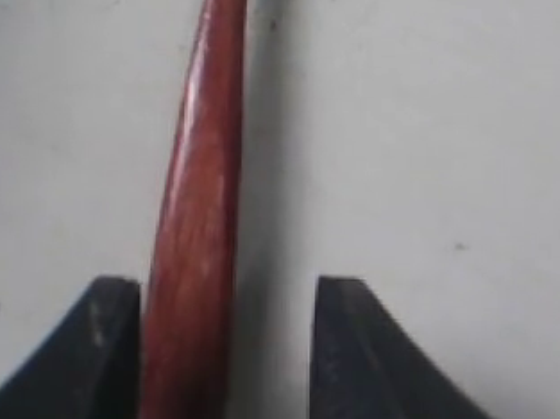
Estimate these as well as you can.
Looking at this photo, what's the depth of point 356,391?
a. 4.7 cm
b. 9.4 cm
b. 9.4 cm
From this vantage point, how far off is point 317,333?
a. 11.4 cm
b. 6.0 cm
a. 11.4 cm
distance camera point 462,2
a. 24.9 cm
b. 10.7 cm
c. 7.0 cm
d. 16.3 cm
d. 16.3 cm
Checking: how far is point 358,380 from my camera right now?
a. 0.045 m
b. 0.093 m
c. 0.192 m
b. 0.093 m
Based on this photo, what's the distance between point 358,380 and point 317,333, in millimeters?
21 mm
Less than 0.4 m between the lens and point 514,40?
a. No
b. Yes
b. Yes
